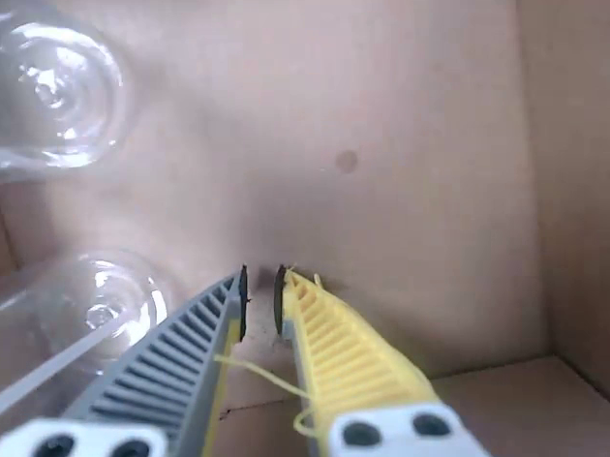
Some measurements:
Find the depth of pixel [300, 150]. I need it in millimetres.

~130 mm

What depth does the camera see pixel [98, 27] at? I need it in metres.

~0.124 m

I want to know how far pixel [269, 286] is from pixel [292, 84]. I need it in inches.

~2.4 in

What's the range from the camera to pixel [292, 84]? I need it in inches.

~5.0 in

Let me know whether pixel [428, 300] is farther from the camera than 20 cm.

no

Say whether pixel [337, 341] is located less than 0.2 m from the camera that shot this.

yes

